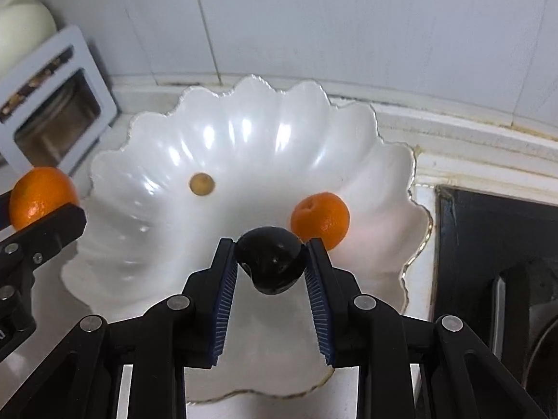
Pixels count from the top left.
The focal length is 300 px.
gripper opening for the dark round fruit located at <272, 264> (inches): 1.0
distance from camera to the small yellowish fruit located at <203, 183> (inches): 10.8
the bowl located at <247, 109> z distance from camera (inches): 11.9
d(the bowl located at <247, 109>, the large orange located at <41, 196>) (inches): 8.7
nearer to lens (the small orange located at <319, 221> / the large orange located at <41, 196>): large orange
